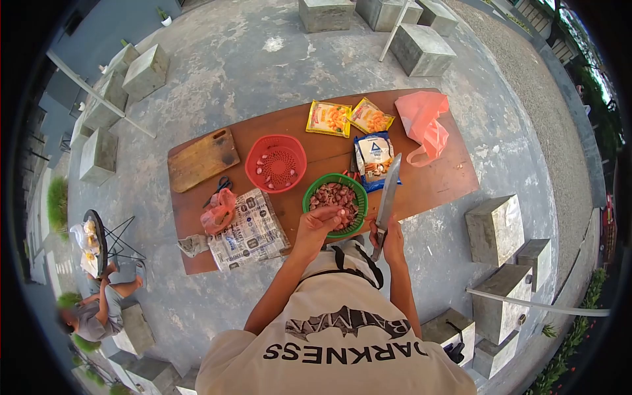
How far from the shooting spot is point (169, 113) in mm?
1577

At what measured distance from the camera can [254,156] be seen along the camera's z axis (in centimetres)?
78.5

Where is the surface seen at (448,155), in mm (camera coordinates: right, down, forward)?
(630, -197, 850)

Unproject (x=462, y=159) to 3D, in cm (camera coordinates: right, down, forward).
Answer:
(72.9, -18.1, 85.2)

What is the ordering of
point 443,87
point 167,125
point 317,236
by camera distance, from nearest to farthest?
1. point 317,236
2. point 167,125
3. point 443,87

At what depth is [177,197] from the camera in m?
0.741

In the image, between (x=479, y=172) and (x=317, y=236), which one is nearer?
(x=317, y=236)

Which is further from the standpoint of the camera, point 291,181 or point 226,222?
point 291,181

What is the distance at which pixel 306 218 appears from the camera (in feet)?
1.391

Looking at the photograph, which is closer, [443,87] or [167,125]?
[167,125]

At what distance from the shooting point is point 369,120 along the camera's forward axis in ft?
2.700

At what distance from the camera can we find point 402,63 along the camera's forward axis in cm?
175.6

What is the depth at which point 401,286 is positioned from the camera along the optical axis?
40.5 cm

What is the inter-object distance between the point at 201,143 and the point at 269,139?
327 millimetres

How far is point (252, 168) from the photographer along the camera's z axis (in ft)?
2.555

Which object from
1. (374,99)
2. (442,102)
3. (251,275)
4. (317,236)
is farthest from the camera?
(251,275)

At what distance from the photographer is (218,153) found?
0.766 metres

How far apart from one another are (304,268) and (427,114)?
0.688m

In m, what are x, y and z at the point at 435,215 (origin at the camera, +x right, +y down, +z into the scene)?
(0.985, 0.181, 1.556)

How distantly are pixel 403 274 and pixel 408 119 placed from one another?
0.675 metres

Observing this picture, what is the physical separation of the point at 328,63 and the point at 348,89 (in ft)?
1.264

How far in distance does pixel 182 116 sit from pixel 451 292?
3187 mm

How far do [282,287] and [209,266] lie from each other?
22.66 inches
